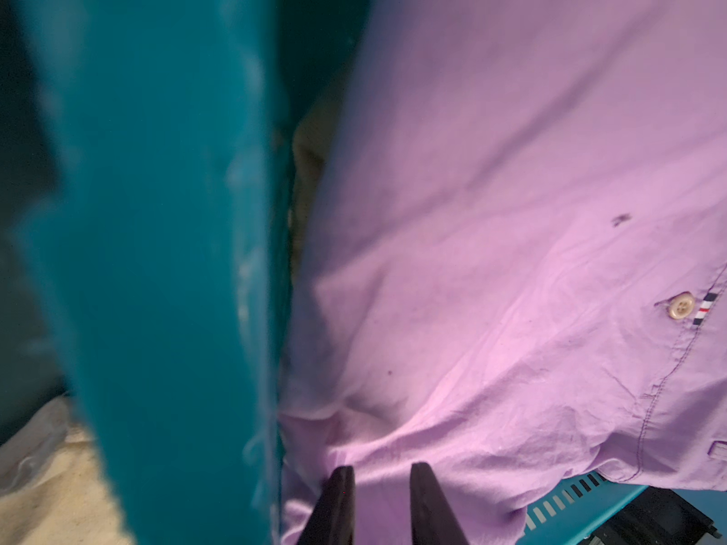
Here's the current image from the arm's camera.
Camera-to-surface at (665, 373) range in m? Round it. 0.17
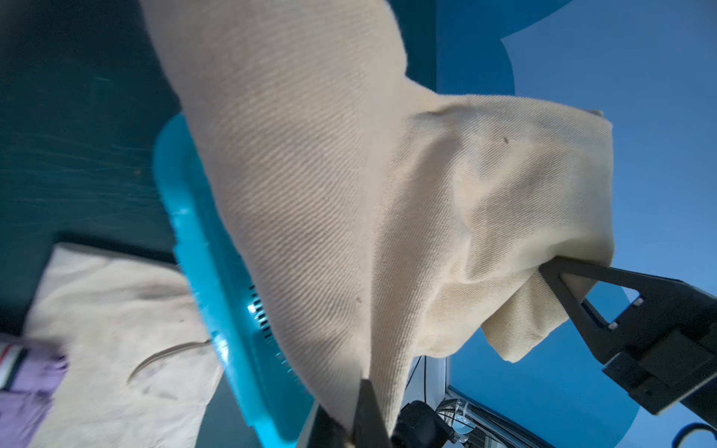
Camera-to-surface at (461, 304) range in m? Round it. 0.20
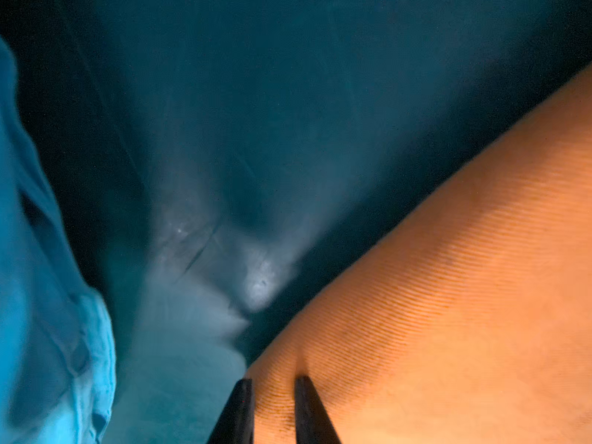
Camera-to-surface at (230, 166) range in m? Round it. 0.08
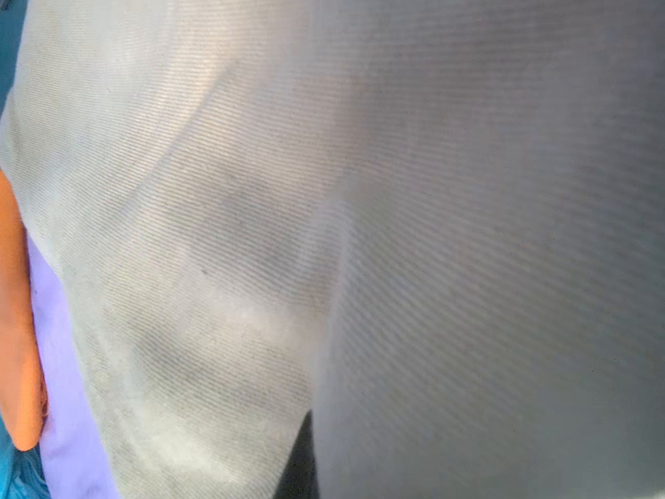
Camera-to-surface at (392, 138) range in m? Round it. 0.08
